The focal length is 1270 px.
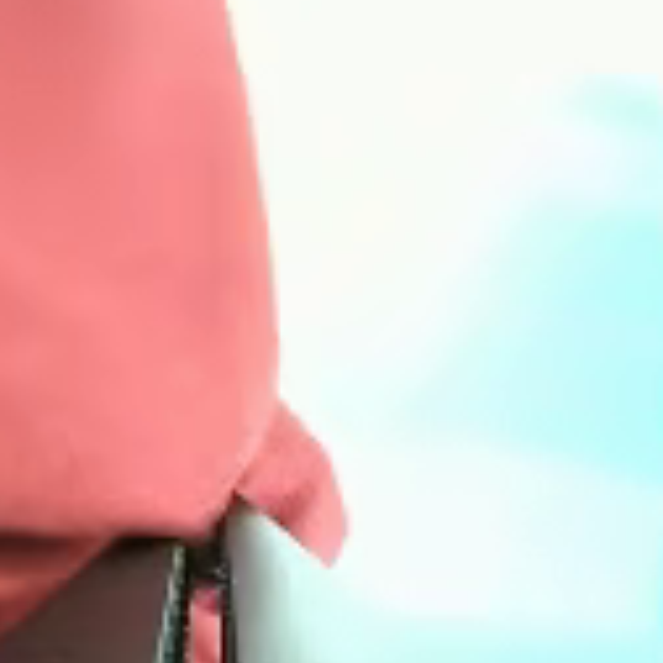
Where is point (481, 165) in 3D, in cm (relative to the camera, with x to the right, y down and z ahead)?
(3.9, -4.3, 33.5)

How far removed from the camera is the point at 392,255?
33.3 cm

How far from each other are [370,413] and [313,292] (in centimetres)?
4.2

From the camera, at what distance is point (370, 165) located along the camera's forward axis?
32.1cm

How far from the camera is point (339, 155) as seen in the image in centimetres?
31.6

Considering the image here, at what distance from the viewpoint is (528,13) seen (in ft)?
1.069

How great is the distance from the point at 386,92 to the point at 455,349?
0.076 metres

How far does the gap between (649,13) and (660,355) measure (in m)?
0.100

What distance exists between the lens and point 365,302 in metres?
0.335

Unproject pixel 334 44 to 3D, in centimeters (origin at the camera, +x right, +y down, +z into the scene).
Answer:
(0.1, -6.9, 30.6)

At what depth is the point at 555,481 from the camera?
0.383 meters

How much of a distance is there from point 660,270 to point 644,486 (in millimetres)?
70

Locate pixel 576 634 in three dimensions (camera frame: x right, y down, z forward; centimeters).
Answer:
(7.7, 9.6, 41.0)

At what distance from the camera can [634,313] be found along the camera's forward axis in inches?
14.64

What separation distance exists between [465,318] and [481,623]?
0.103 m

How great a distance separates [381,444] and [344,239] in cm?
6.3

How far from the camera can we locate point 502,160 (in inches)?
13.27

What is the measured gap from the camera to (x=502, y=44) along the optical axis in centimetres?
32.6
